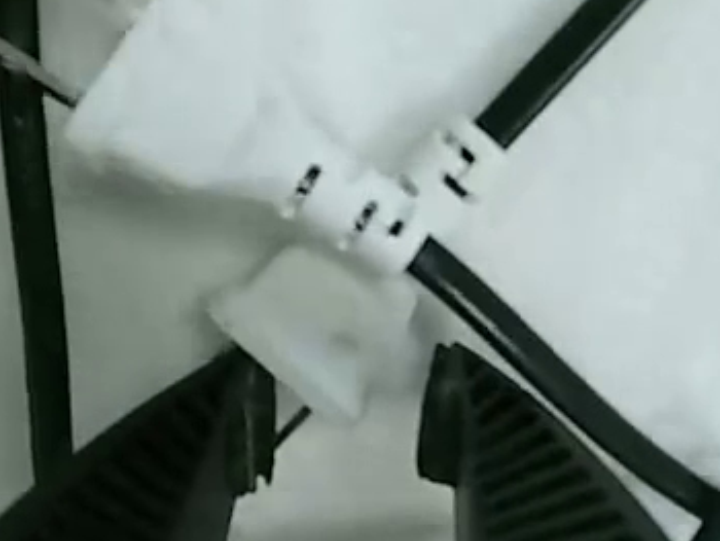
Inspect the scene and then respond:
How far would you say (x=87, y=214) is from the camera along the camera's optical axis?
119 mm

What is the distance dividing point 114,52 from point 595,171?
0.060m

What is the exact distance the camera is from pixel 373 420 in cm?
12.9

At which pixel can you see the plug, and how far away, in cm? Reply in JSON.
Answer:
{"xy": [210, 107], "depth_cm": 10.6}

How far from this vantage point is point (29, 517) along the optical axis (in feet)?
0.310

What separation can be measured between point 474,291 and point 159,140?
0.043m

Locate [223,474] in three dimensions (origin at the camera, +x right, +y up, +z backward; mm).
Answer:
(-17, -25, -115)

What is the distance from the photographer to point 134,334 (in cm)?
12.5

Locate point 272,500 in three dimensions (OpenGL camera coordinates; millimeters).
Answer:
(-13, -33, -134)

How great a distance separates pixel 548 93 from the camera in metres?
0.110

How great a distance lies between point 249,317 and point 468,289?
2.9 centimetres

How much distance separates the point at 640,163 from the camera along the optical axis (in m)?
0.114

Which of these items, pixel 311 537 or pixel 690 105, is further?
pixel 311 537

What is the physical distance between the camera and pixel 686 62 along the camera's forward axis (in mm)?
110

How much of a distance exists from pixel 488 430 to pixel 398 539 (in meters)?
0.034

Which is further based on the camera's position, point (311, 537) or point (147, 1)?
point (311, 537)

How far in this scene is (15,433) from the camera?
0.132m
